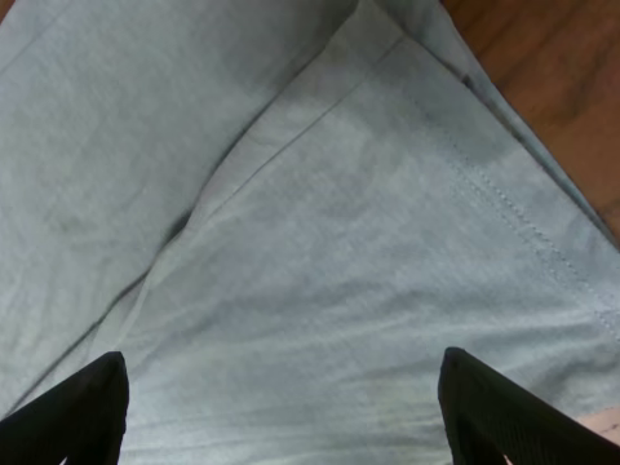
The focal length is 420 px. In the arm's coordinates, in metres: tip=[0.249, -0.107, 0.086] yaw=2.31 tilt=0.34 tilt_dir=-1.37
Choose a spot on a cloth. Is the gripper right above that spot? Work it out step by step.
Cloth: pixel (385, 240)
Where the gripper would land: (347, 255)
Error right in the picture ≈ 0.017 m
Error up in the picture ≈ 0.008 m
Picture right, in the arm's axes = (cos(yaw), sin(yaw)) = (cos(2.31), sin(2.31)) = (-0.674, 0.739)
Picture up, in the arm's axes = (-sin(yaw), cos(yaw)) = (-0.739, -0.674)
Move = error right × picture right + error up × picture up = 0.017 × (-0.674, 0.739) + 0.008 × (-0.739, -0.674) = (-0.017, 0.007) m
Target = tip + move = (0.249, -0.107) + (-0.017, 0.007) = (0.232, -0.100) m
Length of the move = √((-0.017)² + 0.007²) = 0.018 m
Lined up (within 0.02 m)? 0.018 < 0.02, so yes
